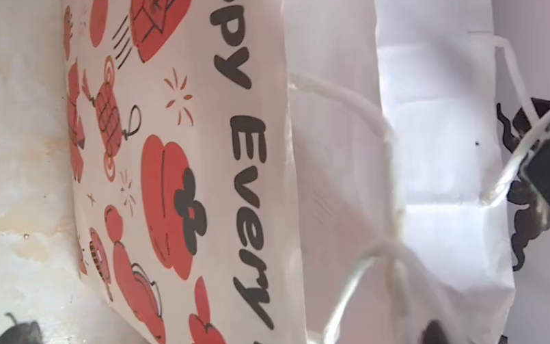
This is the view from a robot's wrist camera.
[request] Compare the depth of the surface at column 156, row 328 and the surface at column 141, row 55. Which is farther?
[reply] surface at column 156, row 328
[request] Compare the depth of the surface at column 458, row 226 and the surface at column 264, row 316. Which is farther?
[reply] surface at column 458, row 226
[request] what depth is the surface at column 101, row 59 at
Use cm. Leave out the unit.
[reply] 23.0
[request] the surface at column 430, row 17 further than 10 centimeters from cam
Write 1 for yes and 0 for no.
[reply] 1
